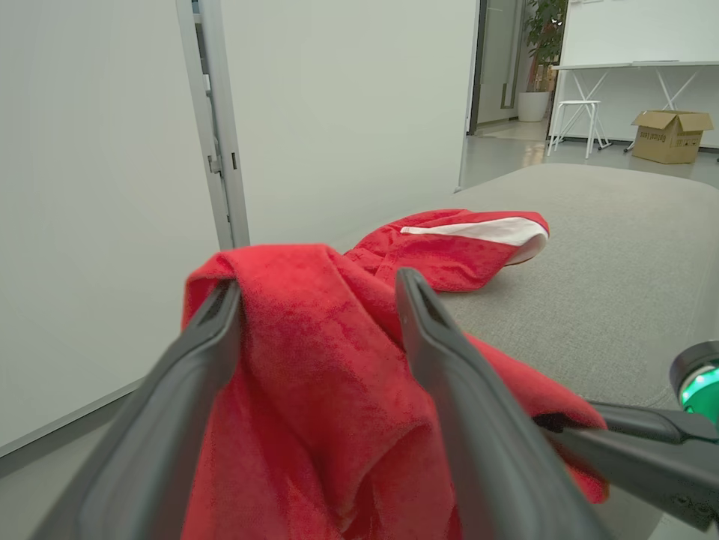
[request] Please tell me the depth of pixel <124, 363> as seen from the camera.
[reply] 68.4 cm.
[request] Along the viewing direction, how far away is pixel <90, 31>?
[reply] 49.2 cm.
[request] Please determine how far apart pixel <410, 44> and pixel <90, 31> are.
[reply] 82.3 cm.
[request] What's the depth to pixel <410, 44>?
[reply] 103.2 cm.
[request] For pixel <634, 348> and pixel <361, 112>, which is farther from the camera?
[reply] Pixel <361, 112>.
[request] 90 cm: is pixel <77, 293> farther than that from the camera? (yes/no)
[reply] No.
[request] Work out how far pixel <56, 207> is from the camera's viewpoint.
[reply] 52.5 cm.
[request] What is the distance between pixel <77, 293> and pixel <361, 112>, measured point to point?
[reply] 78.2 cm.
